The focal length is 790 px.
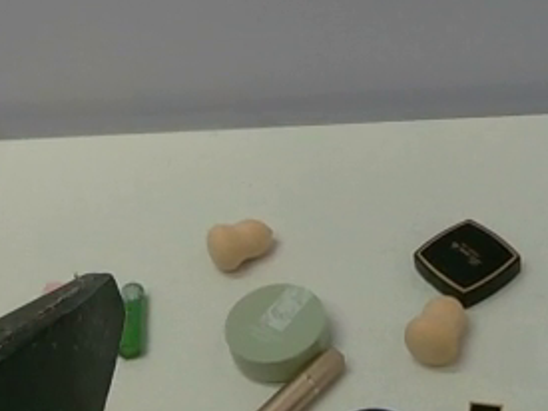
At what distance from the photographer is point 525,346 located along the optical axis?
56.0 centimetres

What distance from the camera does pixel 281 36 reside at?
0.788 metres

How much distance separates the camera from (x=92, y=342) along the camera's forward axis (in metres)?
0.139

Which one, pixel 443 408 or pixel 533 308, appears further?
pixel 533 308

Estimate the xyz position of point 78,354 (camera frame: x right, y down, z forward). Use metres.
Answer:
(-0.031, 0.024, 0.132)

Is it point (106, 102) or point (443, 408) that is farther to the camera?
point (106, 102)

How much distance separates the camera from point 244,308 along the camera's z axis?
23.76 inches

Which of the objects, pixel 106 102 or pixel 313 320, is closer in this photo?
pixel 313 320

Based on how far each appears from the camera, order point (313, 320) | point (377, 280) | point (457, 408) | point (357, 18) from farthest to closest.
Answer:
point (357, 18) → point (377, 280) → point (313, 320) → point (457, 408)

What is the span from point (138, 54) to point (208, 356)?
14.22 inches

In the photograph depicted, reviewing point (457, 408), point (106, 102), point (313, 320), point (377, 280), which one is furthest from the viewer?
point (106, 102)

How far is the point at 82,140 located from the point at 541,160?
1.575 ft

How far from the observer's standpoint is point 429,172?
28.46 inches

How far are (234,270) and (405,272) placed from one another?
145 millimetres

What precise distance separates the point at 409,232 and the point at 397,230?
11 millimetres

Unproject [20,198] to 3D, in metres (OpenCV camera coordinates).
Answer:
(-0.249, -0.007, 0.807)

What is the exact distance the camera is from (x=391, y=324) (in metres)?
0.599

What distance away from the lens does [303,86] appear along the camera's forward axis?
82.5 centimetres

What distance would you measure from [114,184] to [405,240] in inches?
11.98

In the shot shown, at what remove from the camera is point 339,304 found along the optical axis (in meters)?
0.624

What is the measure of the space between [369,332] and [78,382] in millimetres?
481

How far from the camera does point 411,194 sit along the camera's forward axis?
0.706 metres

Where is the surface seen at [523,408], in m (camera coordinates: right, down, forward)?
(0.170, 0.137, 0.523)
